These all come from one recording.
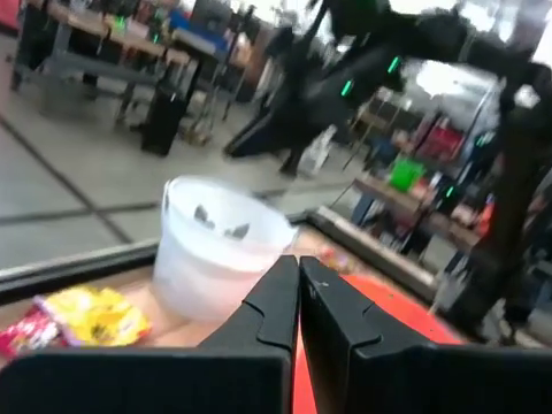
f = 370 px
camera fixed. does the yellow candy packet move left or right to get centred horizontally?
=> Right.
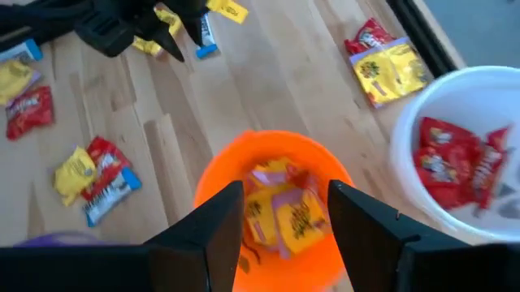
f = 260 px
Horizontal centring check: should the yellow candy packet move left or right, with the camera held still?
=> Right.
